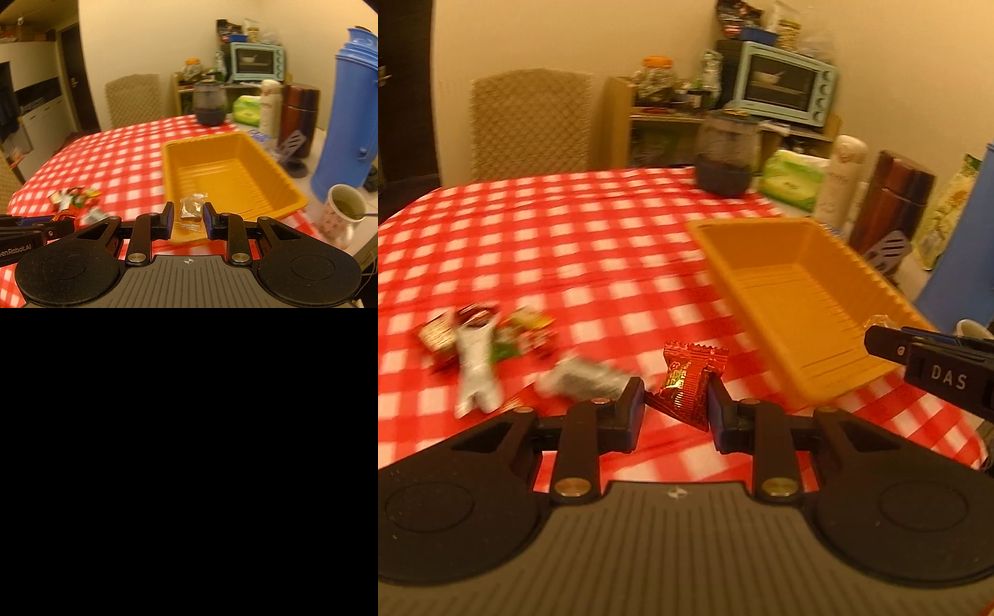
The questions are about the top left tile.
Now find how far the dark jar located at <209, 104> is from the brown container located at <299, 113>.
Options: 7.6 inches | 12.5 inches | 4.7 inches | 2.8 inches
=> 12.5 inches
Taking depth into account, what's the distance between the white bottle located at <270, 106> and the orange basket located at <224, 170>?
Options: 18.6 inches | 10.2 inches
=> 10.2 inches
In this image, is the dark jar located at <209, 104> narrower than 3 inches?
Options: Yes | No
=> No
